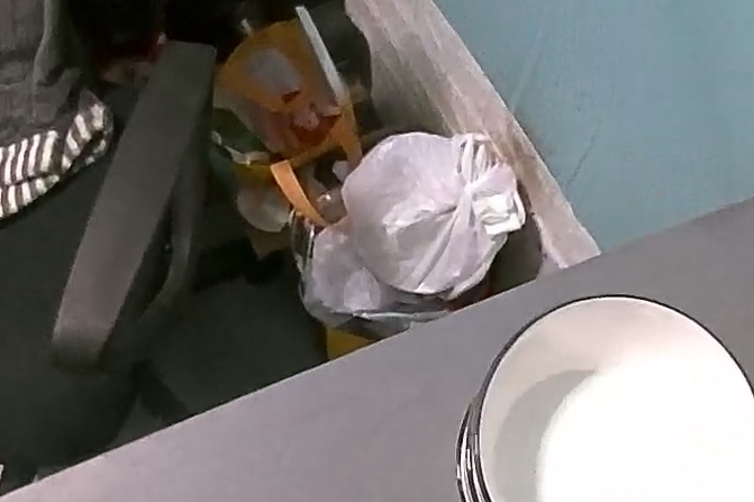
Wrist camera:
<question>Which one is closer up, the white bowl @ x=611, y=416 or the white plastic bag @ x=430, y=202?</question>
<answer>The nearer one is the white bowl.</answer>
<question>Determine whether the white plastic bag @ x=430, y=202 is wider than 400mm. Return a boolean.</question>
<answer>False</answer>
